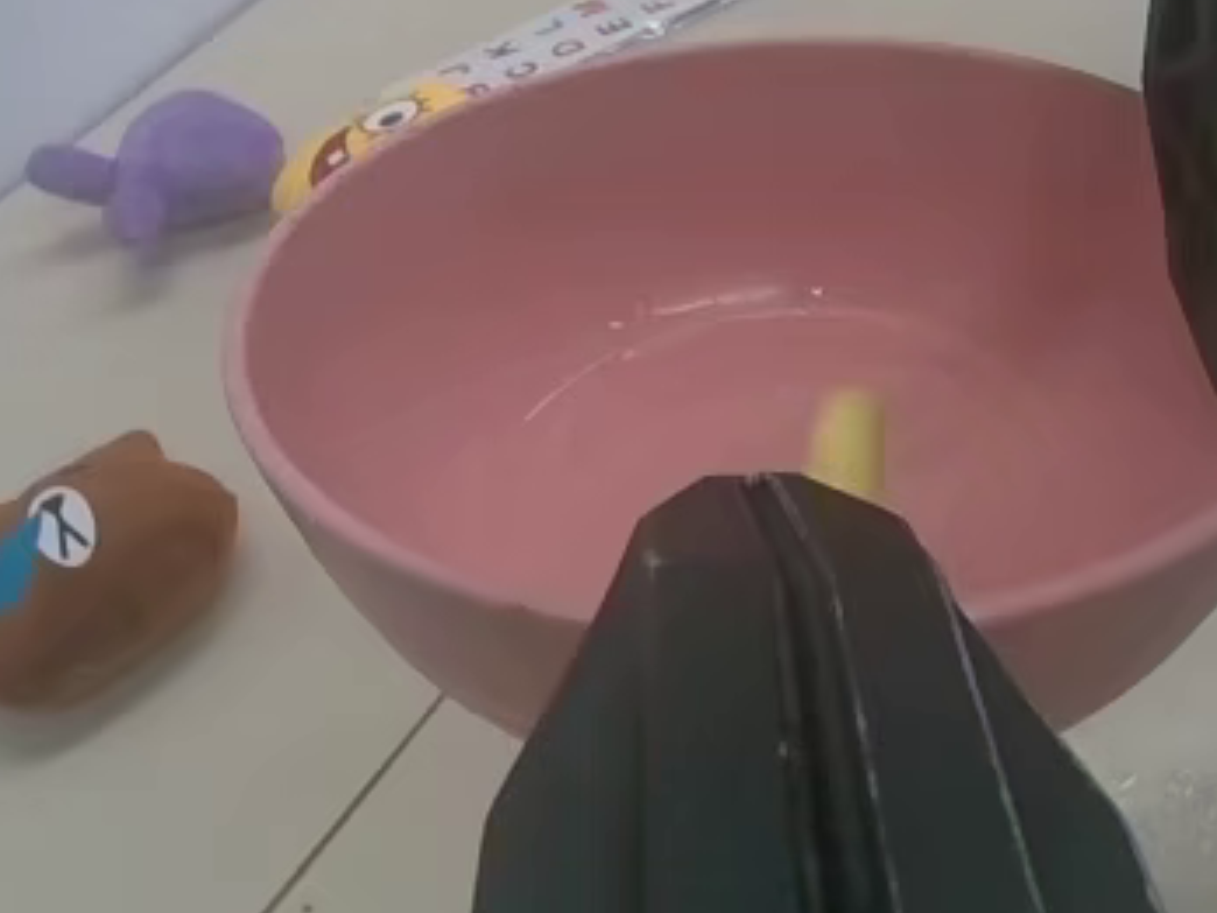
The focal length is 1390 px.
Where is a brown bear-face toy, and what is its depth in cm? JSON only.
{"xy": [78, 582], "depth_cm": 39.1}
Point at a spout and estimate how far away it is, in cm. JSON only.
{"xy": [844, 439], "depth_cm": 18.6}
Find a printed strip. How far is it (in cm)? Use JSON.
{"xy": [592, 19], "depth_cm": 64.4}
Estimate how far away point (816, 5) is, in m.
0.599
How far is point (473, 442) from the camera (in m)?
0.194
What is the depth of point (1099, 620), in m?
0.112
